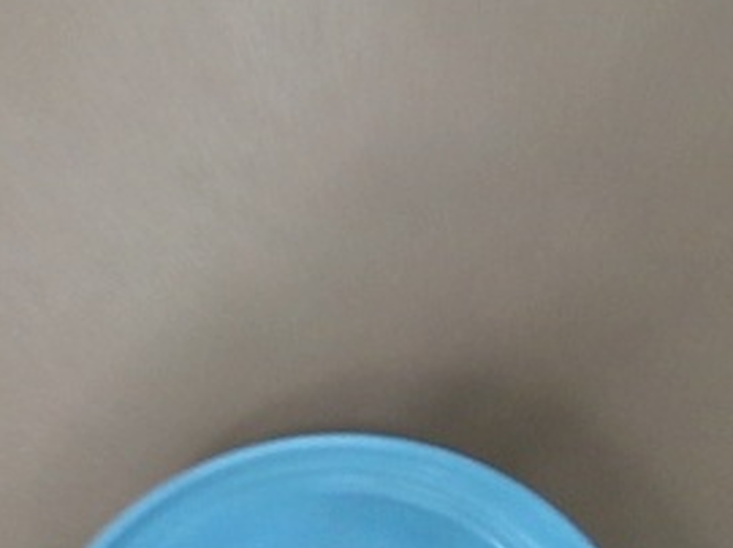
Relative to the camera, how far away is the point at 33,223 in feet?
1.068

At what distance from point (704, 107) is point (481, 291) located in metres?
0.091

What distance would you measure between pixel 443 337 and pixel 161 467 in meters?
0.099

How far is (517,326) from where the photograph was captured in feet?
1.129

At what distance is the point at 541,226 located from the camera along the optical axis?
0.344m

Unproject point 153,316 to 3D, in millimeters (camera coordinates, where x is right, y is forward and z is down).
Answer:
(-68, 331, 13)

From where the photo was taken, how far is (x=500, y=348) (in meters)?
0.344

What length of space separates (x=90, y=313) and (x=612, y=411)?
0.555ft

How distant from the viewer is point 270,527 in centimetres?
33.0

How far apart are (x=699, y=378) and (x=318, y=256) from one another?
0.127 metres

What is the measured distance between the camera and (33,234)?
0.326 metres

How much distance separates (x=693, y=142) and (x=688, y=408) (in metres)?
0.084

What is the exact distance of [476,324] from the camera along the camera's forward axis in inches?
13.49

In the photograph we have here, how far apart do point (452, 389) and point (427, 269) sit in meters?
0.039

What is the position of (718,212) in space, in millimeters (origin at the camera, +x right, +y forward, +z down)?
(109, 350, -19)

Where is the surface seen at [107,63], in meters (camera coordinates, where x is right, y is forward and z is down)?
(-0.083, 0.327, -0.067)

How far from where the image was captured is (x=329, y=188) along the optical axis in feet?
1.103

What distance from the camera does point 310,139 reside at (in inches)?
13.20
